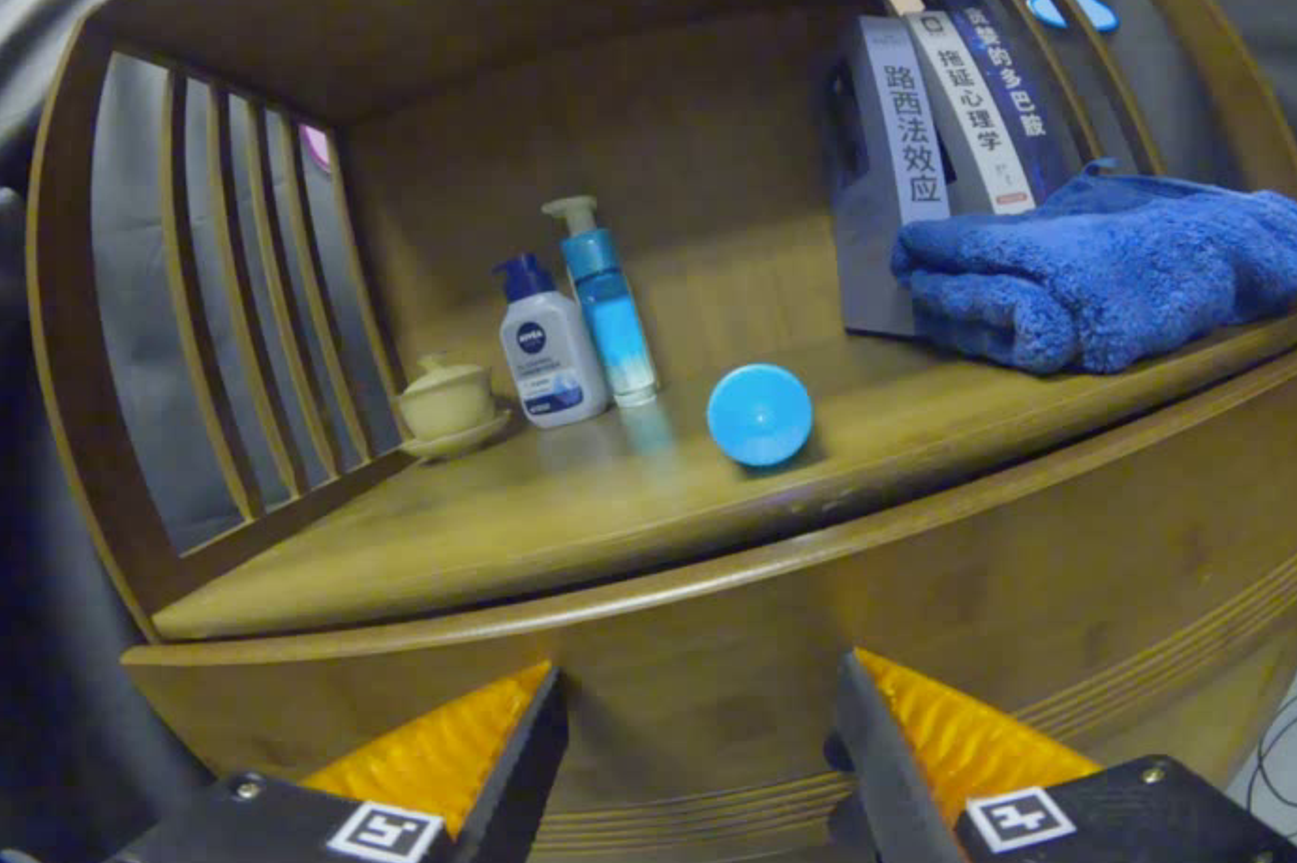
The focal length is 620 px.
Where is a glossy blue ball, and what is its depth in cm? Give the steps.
Pixel: (761, 415)
Opposite edges: (712, 433), (810, 400)
Size in the image = sqrt((810 - 712)^2 + (433 - 400)^2) = 103 px
Actual size ≈ 3.1 cm
Distance from the camera = focal length * actual size / size in the image = 620 * 3.1 / 103 = 18.7 cm
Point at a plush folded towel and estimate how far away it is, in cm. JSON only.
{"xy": [1110, 267], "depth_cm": 16.6}
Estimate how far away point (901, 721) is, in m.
0.108
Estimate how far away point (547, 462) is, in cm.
30.4
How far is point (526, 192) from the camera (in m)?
0.480
